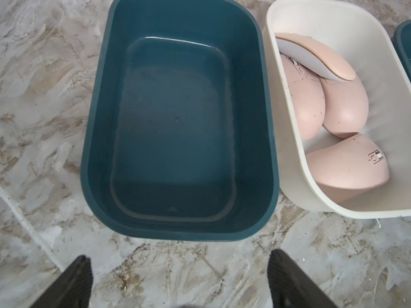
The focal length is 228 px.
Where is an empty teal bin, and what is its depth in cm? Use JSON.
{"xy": [97, 121], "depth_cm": 19.4}
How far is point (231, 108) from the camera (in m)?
0.279
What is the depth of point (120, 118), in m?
0.254
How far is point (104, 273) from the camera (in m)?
0.207
